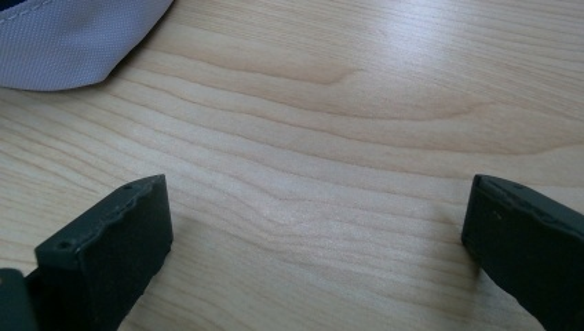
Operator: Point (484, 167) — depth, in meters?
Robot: 0.108 m
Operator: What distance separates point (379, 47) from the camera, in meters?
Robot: 0.135 m
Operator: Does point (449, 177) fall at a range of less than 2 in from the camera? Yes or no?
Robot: no
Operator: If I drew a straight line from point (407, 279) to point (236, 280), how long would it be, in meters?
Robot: 0.052 m
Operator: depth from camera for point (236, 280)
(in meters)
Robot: 0.091 m
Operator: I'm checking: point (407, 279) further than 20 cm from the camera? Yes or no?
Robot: no
